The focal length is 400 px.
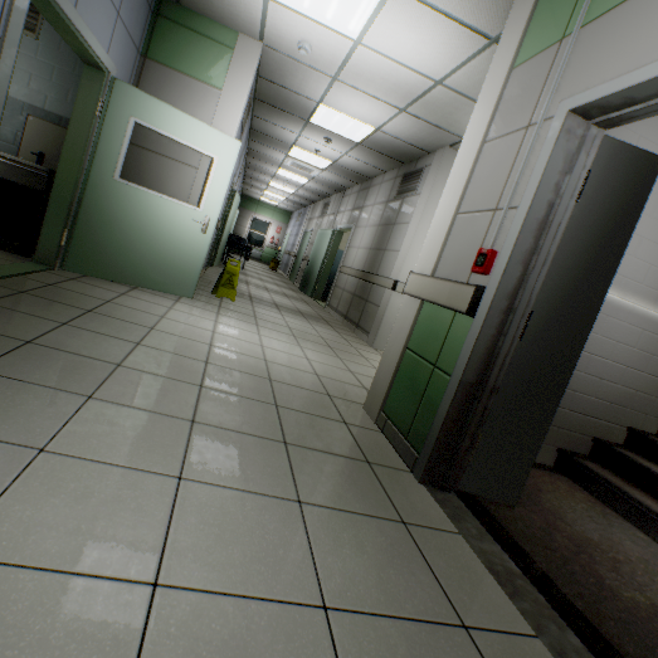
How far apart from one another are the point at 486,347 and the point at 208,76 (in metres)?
4.68

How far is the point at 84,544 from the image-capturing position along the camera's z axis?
114cm

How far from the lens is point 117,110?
3.92m

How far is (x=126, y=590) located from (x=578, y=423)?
11.8 ft

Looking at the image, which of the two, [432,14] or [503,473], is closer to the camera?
[503,473]

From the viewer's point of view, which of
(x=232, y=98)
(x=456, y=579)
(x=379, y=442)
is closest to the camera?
(x=456, y=579)

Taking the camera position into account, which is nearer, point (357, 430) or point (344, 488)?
point (344, 488)

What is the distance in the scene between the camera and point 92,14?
3.20 m

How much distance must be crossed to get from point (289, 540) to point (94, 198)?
4.07m

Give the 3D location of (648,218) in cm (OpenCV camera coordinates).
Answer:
(251, -88, 324)

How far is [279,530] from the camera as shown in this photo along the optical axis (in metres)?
1.51

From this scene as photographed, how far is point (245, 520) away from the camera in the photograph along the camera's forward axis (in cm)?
149

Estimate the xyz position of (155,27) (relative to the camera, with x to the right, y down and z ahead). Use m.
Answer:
(-2.04, -3.55, 4.49)

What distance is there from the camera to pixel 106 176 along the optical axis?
160 inches

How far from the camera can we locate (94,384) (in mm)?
2055

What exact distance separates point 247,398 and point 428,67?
388 centimetres

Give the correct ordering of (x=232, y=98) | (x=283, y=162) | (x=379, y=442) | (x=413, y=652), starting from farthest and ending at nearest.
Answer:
(x=283, y=162) > (x=232, y=98) > (x=379, y=442) > (x=413, y=652)

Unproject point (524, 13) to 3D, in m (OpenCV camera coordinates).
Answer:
(1.31, -2.13, 2.67)

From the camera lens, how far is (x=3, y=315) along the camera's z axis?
249cm

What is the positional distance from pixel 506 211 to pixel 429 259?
72cm

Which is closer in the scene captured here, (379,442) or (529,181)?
(529,181)

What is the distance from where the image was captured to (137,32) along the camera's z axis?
4.22m

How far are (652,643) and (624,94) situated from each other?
7.37 ft
